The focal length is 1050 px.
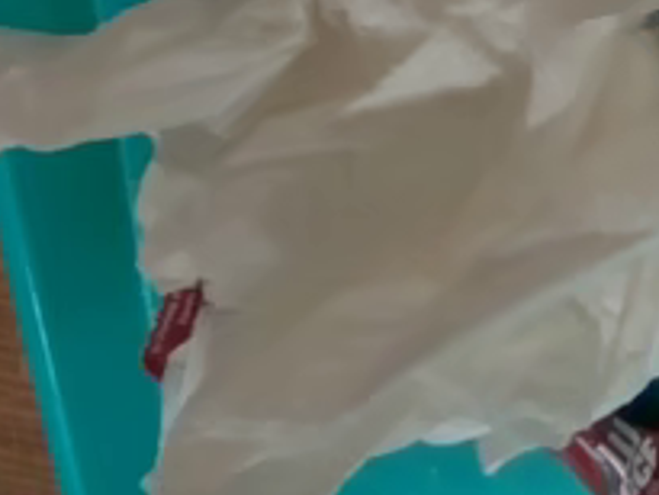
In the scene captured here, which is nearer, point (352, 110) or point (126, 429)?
point (352, 110)

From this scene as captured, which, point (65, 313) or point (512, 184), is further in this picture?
point (65, 313)

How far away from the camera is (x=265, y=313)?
101mm

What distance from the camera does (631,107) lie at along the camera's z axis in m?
0.094

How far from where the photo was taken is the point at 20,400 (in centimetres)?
21.3

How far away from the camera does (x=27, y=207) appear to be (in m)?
0.163

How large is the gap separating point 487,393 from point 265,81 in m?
0.038

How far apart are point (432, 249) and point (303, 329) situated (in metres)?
0.014

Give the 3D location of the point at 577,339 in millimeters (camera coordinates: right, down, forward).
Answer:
(26, 9, 110)

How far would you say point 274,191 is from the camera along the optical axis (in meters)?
0.104

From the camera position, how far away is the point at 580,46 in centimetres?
8.9

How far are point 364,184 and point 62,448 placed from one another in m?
0.111

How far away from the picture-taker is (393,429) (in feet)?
0.320

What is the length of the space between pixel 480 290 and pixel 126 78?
3.7cm

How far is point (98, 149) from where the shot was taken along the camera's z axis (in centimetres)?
16.5

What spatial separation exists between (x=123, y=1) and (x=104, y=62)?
0.061 metres

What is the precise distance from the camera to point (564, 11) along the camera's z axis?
0.085 metres

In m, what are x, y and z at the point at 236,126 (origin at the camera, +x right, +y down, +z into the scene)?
(-0.009, -0.012, 0.105)

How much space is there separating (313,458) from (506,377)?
2.2cm

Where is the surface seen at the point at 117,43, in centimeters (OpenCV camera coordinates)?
(-1.9, -1.9, 9.5)

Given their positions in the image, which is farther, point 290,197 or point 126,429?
point 126,429
